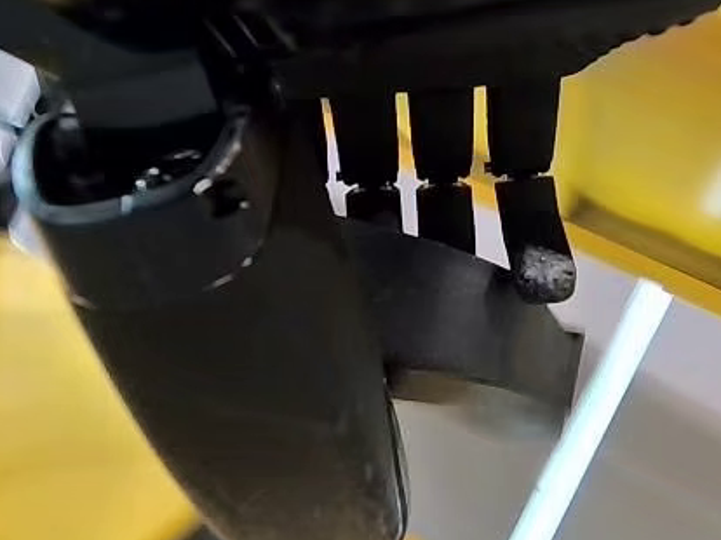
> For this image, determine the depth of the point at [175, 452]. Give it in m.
0.074 m
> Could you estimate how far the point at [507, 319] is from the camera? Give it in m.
0.126 m
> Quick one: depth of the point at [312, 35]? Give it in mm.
53 mm
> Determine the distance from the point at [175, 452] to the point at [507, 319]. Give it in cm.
8.1 cm
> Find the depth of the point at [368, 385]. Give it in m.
0.079 m
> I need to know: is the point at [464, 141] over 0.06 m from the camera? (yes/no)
Yes
